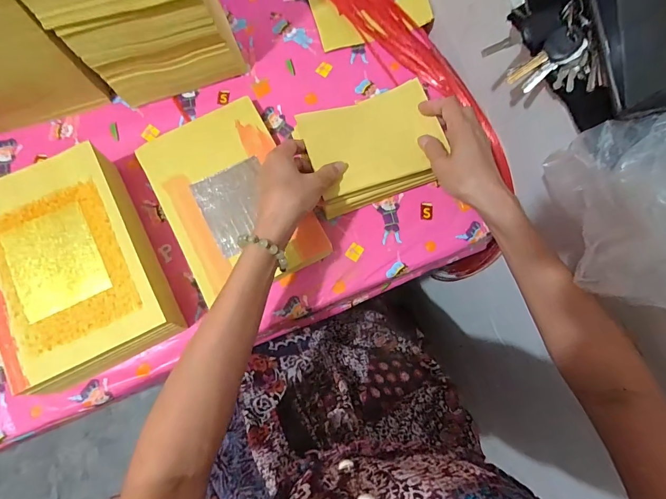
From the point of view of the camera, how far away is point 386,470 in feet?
0.911

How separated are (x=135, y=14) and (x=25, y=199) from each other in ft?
0.767

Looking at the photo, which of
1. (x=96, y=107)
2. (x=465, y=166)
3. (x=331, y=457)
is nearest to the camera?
(x=331, y=457)

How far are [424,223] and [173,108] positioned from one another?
0.368 m

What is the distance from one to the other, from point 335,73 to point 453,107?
0.195 metres

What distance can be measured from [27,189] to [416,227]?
451 mm

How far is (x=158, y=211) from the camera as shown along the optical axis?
0.463 m

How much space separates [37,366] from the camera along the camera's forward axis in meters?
0.367

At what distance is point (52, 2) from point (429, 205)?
0.455m

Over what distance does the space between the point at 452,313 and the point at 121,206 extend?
0.722 metres

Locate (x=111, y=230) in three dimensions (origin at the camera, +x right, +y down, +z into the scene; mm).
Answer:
(-243, -21, 398)

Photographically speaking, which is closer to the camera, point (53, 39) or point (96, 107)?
point (53, 39)

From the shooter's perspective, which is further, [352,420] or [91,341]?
[352,420]

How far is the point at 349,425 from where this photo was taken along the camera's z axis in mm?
419

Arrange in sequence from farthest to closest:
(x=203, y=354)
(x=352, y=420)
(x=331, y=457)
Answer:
1. (x=352, y=420)
2. (x=331, y=457)
3. (x=203, y=354)

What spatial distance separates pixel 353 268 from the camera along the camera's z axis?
45.5 cm

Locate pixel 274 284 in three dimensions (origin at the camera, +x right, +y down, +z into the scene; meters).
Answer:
(-0.072, 0.043, 0.444)

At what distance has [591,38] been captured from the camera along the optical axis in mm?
332

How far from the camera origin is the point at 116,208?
40.4 centimetres

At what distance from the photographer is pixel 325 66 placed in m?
0.505

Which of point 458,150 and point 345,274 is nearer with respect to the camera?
point 458,150

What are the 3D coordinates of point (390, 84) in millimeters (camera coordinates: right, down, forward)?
(80, -228, 502)

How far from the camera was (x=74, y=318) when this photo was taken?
0.380 m
